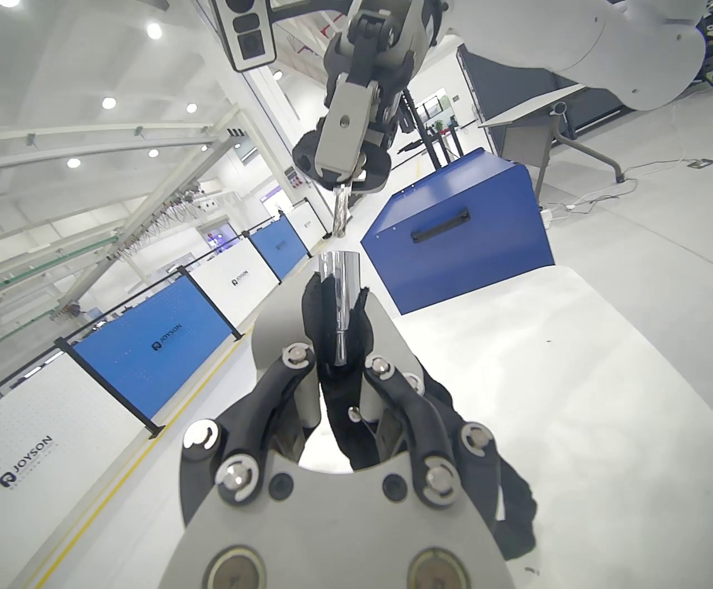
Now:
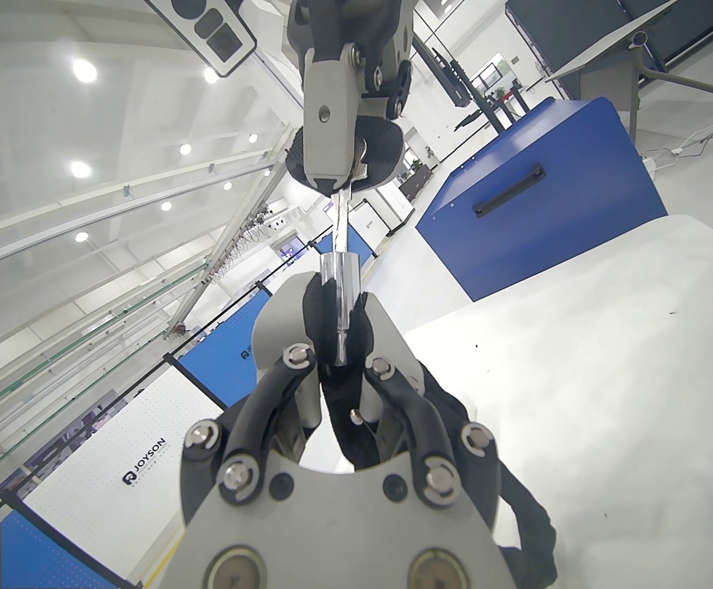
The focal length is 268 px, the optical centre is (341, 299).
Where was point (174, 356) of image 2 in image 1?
[67, 341]
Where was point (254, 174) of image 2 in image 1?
[188, 148]
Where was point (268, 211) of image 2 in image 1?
[199, 190]
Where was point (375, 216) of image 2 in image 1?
[314, 217]
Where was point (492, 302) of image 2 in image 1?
[418, 317]
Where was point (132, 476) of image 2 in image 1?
[11, 478]
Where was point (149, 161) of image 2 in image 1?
[63, 109]
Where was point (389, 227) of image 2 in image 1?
[326, 230]
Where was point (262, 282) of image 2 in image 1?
[185, 268]
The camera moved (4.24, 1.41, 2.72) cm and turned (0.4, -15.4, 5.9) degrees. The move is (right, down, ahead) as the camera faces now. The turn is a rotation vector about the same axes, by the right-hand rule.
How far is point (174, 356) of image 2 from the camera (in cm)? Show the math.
Same point in image 1: (67, 341)
Lens distortion: too large to triangulate
Depth by eye ≈ 269.7 cm
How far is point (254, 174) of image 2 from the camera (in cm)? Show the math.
Same point in image 1: (188, 148)
Lens distortion: small
Corrected for the turn = (188, 148) rotated by (-0.4, 15.4, -5.9) degrees = (260, 178)
Parallax in x = 260 - 254 = 6 px, too small to triangulate
Depth by eye ≈ 560.1 cm
